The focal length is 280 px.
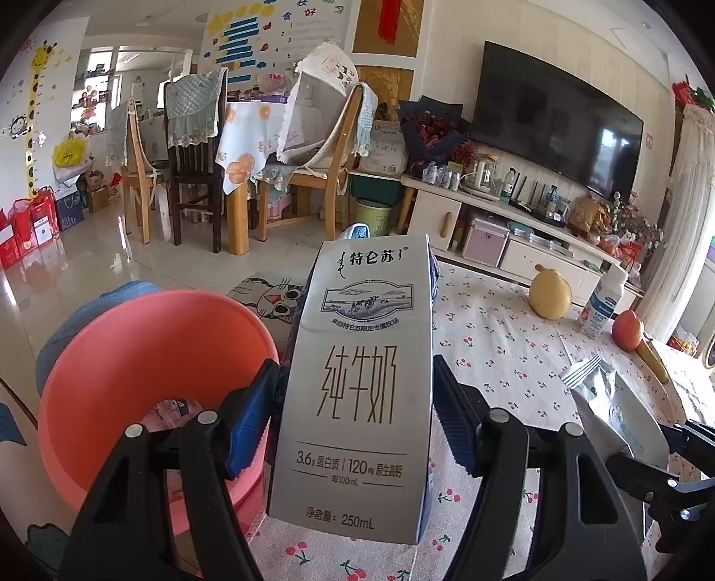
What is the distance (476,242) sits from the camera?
4.358ft

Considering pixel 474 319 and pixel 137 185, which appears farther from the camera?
pixel 137 185

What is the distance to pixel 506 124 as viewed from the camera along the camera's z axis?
119.0cm

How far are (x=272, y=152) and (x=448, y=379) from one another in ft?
4.244

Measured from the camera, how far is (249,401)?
0.081 meters

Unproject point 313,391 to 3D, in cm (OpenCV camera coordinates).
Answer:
(-1.4, 3.5, 9.3)

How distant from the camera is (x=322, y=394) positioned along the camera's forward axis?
0.299 ft

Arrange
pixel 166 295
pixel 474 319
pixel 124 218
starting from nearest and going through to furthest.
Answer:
pixel 166 295 → pixel 474 319 → pixel 124 218

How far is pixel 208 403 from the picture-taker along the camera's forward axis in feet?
0.933

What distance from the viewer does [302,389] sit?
9.4cm

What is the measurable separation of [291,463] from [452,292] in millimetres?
372

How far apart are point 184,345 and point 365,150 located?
1360 mm

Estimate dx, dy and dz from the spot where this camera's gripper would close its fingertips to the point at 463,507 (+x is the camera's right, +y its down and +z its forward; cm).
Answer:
(8.1, 12.2, 1.2)

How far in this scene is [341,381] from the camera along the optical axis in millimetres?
92

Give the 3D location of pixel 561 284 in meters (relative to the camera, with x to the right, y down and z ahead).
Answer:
(0.333, -0.012, 0.347)

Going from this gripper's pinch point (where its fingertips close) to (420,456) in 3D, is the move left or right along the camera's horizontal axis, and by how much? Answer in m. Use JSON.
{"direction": "right", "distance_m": 0.020}

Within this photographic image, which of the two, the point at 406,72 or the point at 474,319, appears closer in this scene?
the point at 474,319

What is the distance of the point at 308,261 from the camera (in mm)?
1375

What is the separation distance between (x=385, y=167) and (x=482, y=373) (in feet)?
4.685

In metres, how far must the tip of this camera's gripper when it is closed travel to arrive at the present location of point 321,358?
0.034

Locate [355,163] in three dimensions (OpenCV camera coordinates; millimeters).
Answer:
(16, -780, 1534)

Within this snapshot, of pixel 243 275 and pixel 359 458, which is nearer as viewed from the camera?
pixel 359 458

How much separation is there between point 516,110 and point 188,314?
178.2 centimetres

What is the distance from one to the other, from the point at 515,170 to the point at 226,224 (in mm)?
1729

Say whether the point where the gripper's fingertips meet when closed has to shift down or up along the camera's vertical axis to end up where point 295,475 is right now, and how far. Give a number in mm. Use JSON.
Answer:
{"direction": "down", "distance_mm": 26}

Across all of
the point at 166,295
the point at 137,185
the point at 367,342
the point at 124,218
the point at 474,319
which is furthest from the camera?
the point at 124,218

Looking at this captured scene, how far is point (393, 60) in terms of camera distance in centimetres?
122.9
